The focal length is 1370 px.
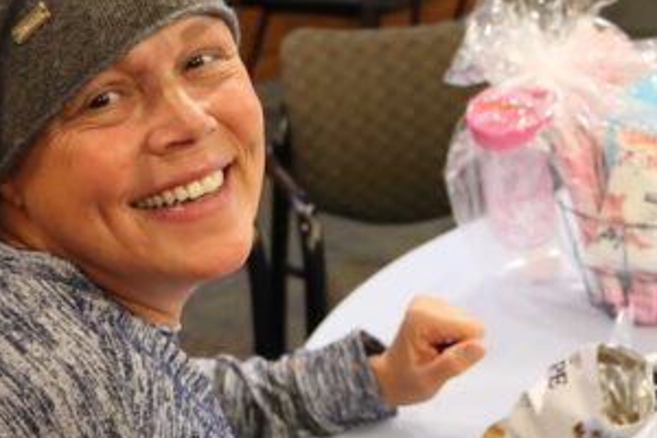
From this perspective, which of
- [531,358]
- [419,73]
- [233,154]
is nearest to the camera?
[233,154]

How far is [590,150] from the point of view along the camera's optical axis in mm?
1523

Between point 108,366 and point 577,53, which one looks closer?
point 108,366

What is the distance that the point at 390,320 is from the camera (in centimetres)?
158

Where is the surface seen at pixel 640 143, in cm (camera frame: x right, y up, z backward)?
(33, 8, -146)

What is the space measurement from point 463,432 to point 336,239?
7.57ft

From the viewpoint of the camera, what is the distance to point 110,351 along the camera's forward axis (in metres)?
0.93

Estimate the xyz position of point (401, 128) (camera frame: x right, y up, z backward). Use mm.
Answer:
(137, 170, -2555)

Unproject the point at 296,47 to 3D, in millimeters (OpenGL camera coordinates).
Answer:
(-59, 317, -2533)

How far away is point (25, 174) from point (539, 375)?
2.17 ft

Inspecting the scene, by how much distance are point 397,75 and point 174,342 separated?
1.55m

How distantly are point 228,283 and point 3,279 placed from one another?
8.42ft

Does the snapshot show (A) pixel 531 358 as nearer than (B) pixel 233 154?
No

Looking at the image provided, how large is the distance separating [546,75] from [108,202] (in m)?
0.74

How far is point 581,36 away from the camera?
1614mm

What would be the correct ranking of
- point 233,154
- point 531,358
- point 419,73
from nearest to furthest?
1. point 233,154
2. point 531,358
3. point 419,73

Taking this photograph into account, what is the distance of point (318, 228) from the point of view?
233cm

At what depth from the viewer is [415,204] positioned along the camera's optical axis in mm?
2620

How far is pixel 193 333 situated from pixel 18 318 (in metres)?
2.25

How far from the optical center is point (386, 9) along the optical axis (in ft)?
13.6

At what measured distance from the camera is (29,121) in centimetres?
96

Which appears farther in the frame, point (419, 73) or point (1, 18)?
point (419, 73)

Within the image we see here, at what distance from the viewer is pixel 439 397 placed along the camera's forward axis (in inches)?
55.7
